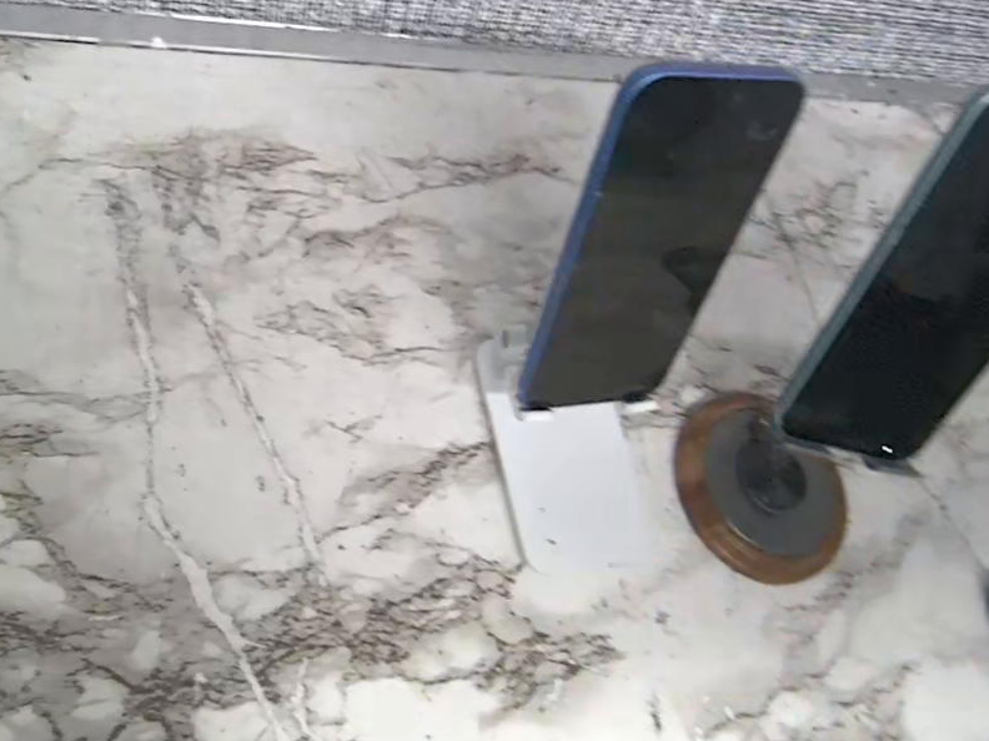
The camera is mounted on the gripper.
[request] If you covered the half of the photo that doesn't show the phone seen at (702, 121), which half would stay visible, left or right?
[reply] right
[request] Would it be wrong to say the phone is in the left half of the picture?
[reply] yes
